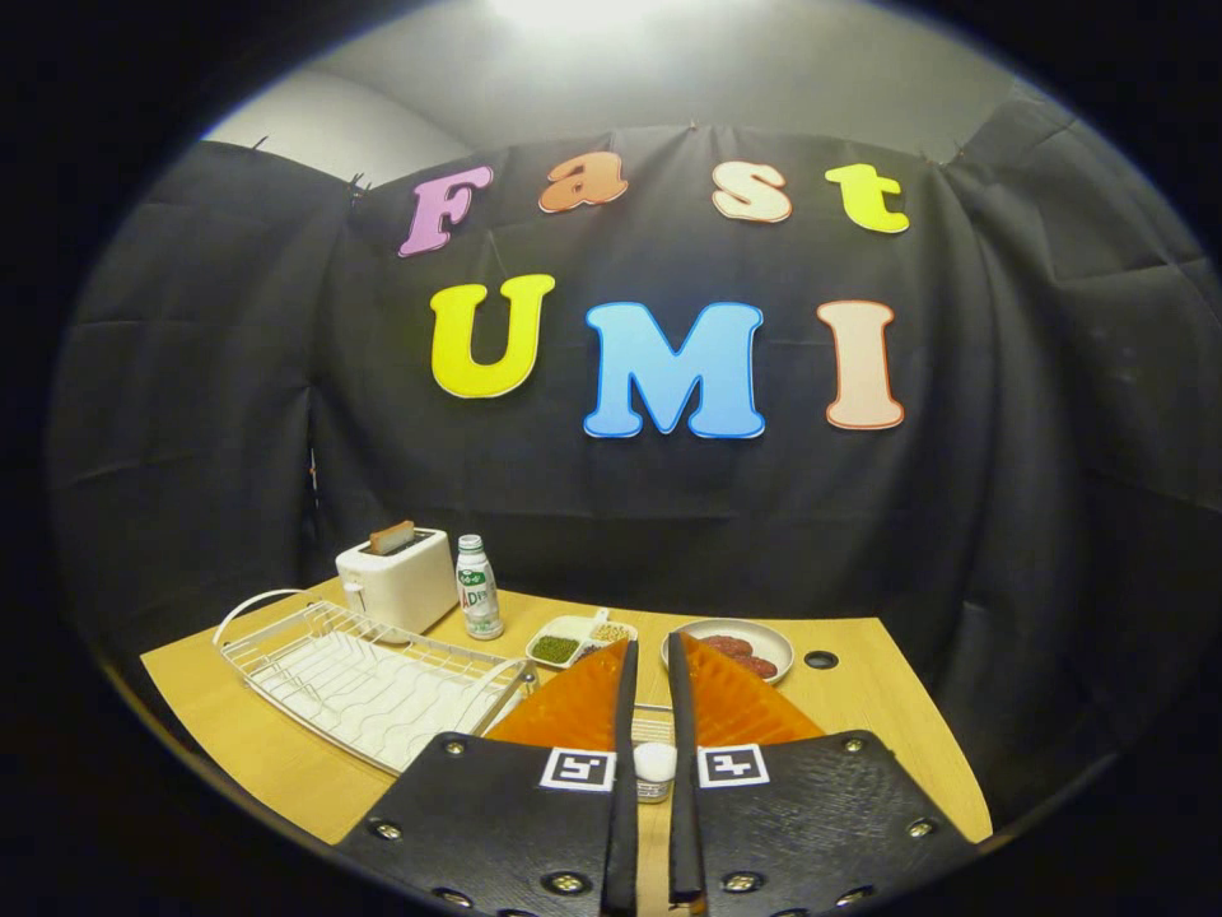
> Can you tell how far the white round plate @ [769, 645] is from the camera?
599 millimetres
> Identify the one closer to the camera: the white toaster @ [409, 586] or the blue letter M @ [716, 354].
the white toaster
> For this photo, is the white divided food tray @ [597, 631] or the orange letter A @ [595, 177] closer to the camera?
the white divided food tray
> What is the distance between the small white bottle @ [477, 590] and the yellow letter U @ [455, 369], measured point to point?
562 millimetres
